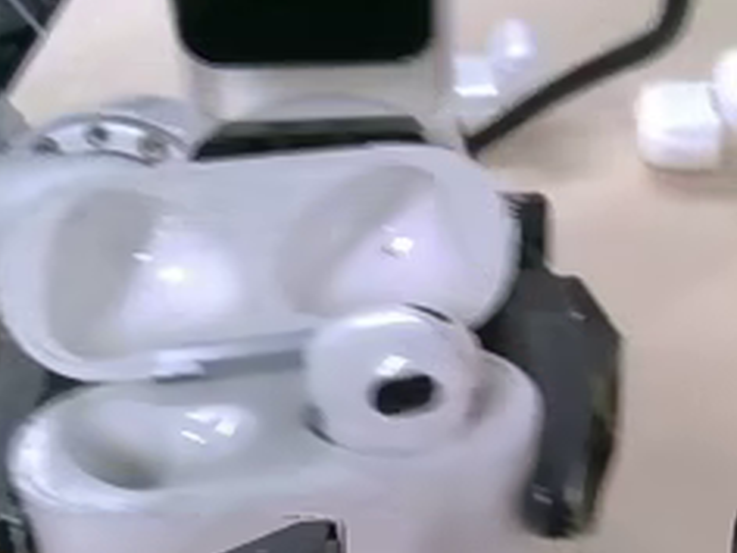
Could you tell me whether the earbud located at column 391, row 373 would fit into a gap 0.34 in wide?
No
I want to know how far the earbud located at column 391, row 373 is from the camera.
5.6 in, roughly.
